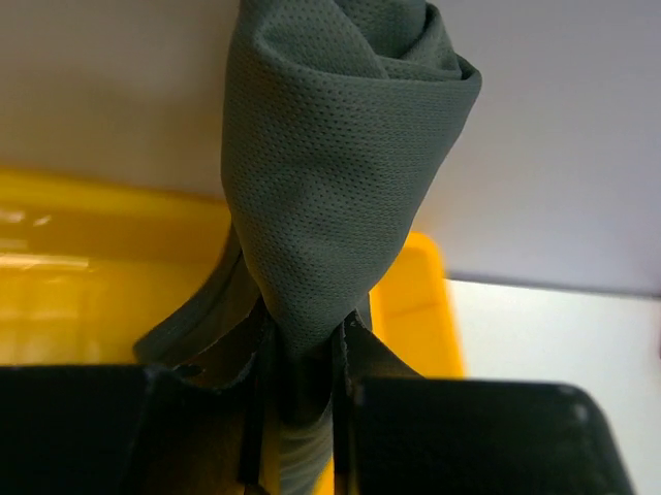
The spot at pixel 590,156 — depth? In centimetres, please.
about 22.5 centimeters
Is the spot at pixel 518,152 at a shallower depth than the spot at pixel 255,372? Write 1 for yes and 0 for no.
0
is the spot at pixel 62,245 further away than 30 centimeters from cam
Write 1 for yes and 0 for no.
0
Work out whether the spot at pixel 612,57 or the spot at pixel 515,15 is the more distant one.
the spot at pixel 612,57
